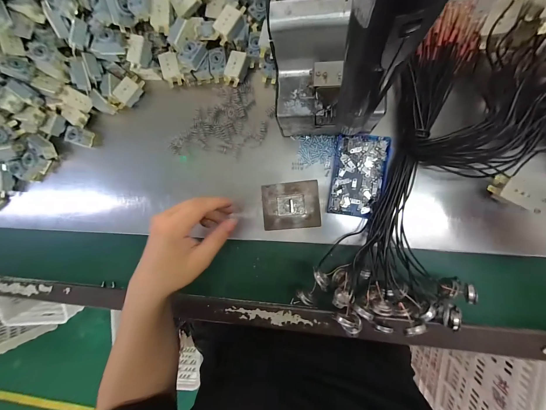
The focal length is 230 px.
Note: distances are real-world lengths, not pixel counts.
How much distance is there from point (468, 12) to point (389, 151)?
194mm

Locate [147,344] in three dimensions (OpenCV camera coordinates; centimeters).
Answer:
(-16.1, 17.9, 29.8)

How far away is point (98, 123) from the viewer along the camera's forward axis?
16.58 inches

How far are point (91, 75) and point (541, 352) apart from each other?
2.531 ft

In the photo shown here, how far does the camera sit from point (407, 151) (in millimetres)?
296

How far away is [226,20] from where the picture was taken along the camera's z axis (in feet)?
1.068

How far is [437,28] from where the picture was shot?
0.942 ft

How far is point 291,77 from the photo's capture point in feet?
0.891

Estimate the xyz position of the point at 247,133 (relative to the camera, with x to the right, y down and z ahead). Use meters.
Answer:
(-0.040, -0.112, 0.362)

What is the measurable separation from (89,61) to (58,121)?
0.119 metres

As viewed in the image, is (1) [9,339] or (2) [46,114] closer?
(2) [46,114]

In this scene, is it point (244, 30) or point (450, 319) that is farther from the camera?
point (244, 30)

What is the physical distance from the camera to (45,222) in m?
0.424

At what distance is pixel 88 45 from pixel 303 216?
1.397ft

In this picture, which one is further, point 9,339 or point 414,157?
point 9,339

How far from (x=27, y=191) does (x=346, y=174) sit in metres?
0.576

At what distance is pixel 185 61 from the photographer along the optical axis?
0.343 m

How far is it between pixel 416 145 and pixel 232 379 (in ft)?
1.507

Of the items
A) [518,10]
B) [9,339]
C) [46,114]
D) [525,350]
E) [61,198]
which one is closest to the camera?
[518,10]

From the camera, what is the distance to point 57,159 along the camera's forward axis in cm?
41.8

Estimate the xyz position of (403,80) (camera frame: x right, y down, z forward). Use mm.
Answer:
(173, -165, 306)

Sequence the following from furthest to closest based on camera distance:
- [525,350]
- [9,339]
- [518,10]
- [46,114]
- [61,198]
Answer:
[9,339]
[61,198]
[46,114]
[525,350]
[518,10]

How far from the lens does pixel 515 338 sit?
32.6 cm
